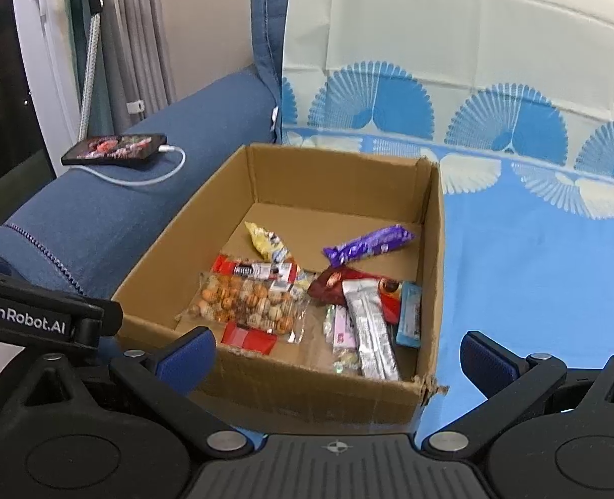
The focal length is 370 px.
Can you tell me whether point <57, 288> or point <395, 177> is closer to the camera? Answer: point <57, 288>
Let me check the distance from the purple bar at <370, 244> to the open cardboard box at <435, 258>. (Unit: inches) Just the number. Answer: 5.1
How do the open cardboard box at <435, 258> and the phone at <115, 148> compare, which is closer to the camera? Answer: open cardboard box
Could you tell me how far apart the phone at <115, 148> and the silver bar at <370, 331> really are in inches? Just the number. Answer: 16.3
